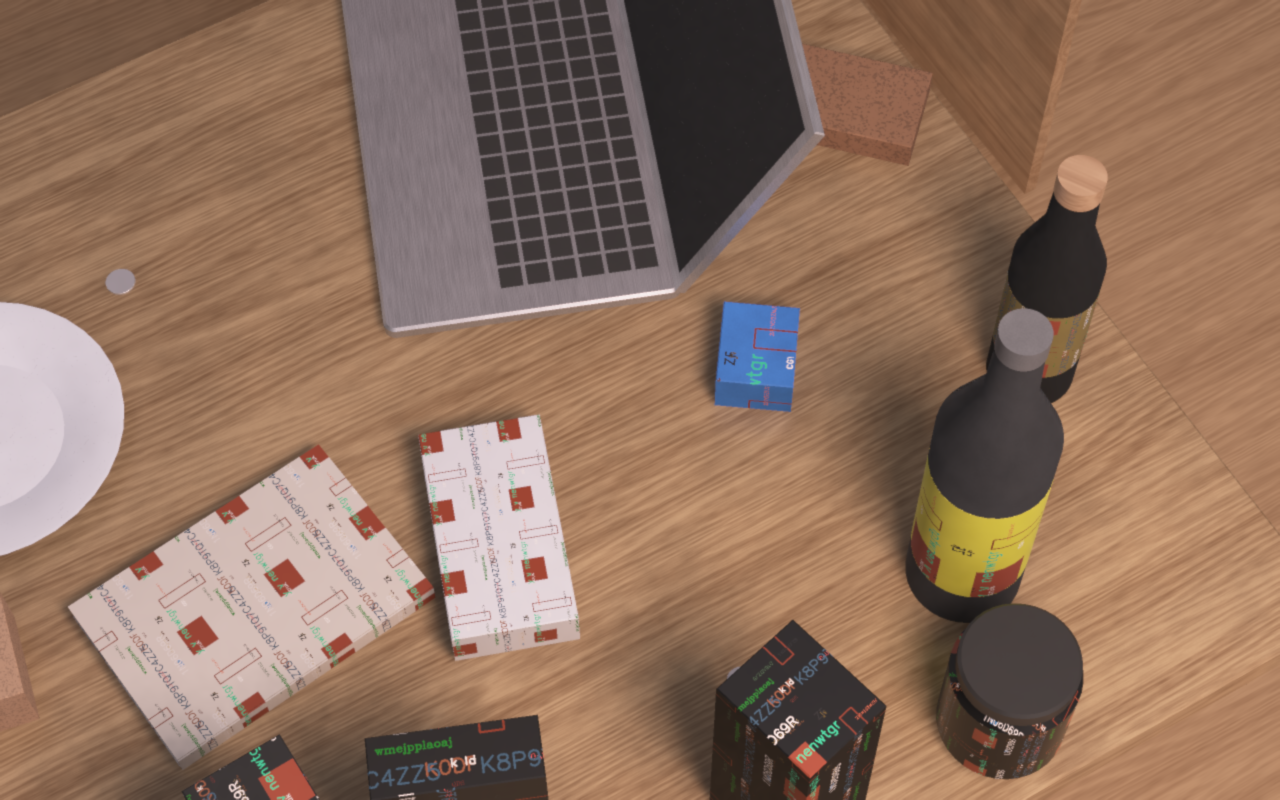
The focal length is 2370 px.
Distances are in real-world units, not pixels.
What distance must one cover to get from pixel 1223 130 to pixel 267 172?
4.070 ft

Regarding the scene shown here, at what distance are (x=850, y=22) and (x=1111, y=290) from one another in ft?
2.55

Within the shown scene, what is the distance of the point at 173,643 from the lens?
1.51m

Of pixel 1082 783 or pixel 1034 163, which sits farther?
pixel 1034 163

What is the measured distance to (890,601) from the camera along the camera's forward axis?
154.3 centimetres

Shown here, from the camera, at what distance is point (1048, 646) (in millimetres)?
1418

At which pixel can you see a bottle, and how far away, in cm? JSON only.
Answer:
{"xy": [987, 478], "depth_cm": 136.9}

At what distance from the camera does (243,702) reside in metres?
1.49

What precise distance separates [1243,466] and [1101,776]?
1.204 ft

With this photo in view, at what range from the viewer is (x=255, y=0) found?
2.65m

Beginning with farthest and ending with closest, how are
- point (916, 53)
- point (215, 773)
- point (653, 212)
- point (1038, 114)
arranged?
1. point (916, 53)
2. point (1038, 114)
3. point (653, 212)
4. point (215, 773)

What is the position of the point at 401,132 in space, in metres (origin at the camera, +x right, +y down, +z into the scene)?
(-0.172, -0.193, 1.715)

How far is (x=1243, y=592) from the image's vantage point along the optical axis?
1545mm

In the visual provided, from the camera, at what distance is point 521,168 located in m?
1.70

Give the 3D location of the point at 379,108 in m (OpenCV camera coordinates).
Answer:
(-0.189, -0.212, 1.725)

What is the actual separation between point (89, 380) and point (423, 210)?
26.1 cm

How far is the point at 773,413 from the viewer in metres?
1.61

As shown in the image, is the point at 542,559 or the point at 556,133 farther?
the point at 556,133
